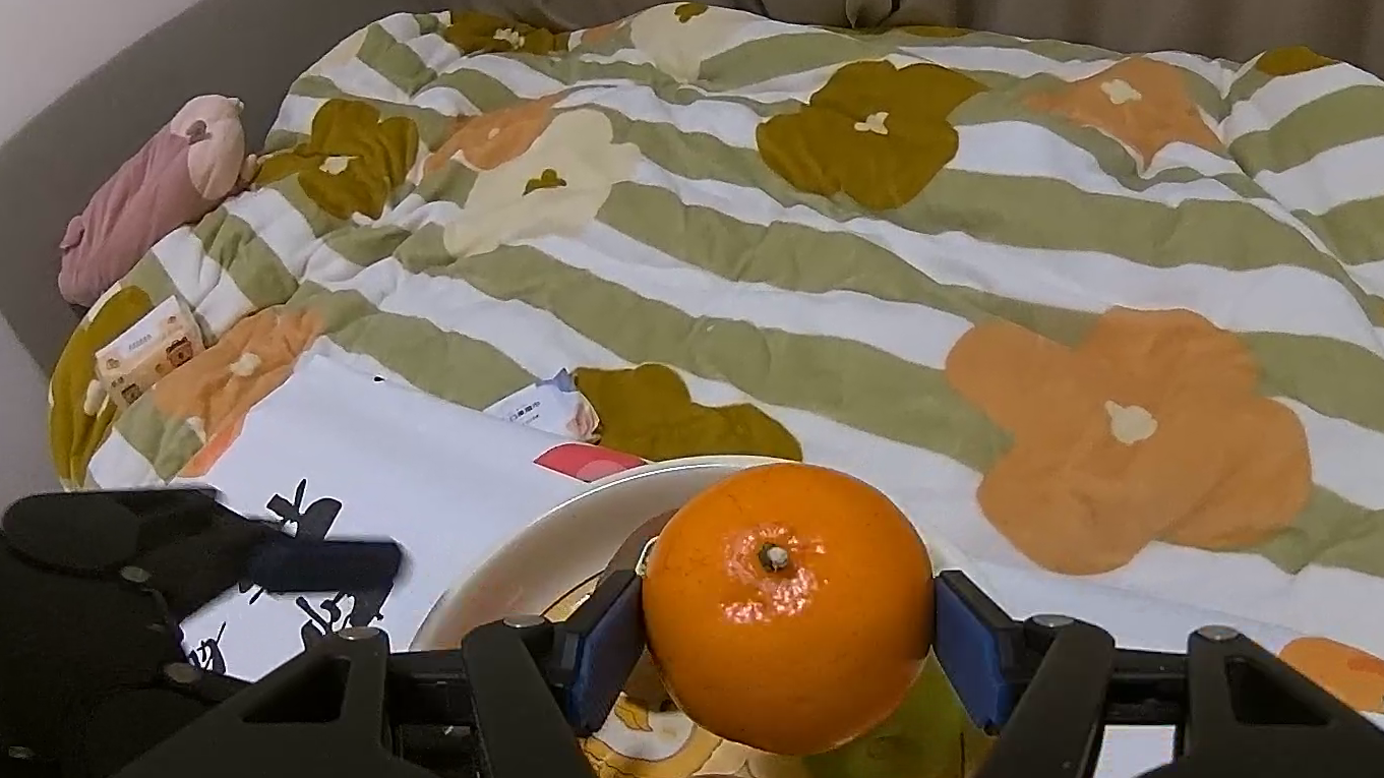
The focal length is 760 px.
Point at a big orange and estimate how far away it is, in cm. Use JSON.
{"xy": [787, 604], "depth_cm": 11.8}
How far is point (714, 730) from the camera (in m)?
0.126
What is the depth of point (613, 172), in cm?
83.8
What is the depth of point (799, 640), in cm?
11.6
